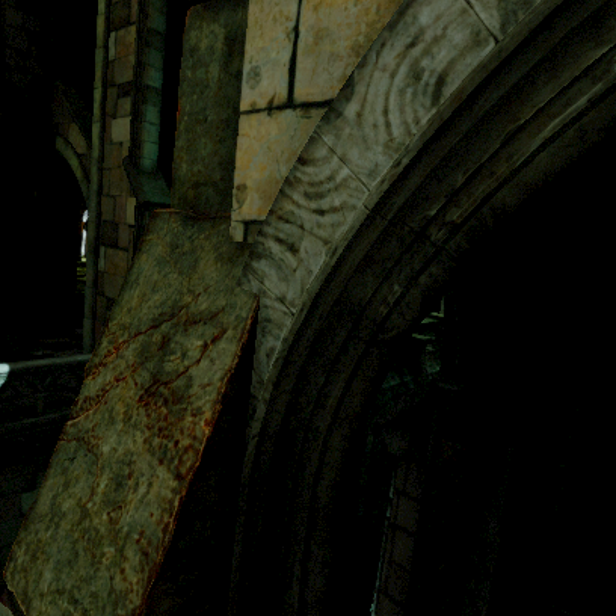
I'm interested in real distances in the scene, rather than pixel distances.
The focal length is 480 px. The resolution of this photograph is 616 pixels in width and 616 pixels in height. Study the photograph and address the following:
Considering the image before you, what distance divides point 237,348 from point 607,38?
1214 millimetres

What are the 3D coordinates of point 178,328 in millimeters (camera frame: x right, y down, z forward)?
(-473, 72, 1753)

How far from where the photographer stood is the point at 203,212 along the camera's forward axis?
194 cm

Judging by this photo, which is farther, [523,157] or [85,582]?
[85,582]

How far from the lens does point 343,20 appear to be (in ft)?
4.55

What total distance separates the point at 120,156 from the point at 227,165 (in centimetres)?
1145

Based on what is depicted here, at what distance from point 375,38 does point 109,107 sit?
12.8 m

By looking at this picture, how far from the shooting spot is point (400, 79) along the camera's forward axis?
1.21 meters

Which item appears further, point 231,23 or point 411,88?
point 231,23

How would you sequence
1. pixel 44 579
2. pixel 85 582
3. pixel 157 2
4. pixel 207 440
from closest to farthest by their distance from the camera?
pixel 207 440 → pixel 85 582 → pixel 44 579 → pixel 157 2

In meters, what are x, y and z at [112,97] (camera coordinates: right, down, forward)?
(-4.96, -5.35, 12.01)

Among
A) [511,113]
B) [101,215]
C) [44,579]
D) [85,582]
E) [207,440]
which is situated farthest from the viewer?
[101,215]

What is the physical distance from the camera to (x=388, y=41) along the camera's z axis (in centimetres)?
123

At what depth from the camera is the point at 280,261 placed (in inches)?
59.2

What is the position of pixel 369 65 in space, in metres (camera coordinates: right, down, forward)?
(0.16, -0.64, 1.27)

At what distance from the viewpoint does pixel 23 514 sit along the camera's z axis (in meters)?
10.7

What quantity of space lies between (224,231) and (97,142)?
12.5 m

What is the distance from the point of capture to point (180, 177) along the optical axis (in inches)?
79.9

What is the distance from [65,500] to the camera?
1806 millimetres

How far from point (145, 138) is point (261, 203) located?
11199mm

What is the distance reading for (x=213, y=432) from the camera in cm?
151

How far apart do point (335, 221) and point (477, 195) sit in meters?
0.37

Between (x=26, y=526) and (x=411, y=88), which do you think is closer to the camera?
(x=411, y=88)
